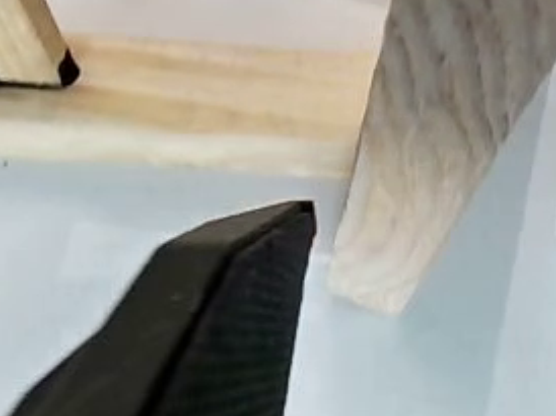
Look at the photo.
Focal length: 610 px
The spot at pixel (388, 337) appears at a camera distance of 17.1 centimeters.
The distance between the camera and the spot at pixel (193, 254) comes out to 7.7 centimeters.
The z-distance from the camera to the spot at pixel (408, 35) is 8.7 centimeters.
